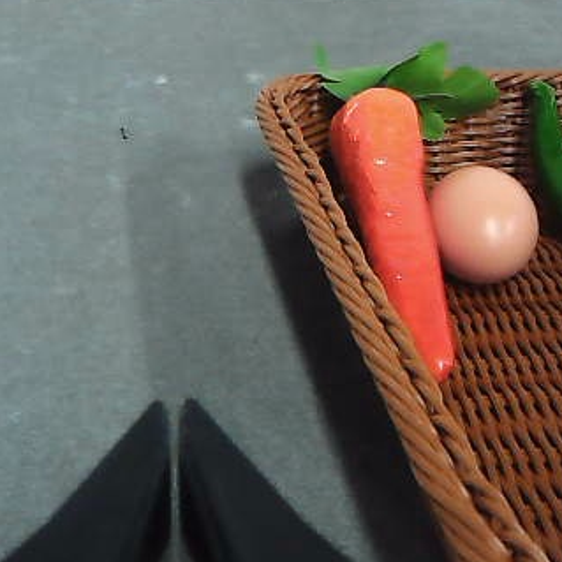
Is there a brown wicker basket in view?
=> yes
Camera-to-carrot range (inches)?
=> approximately 12.3 inches
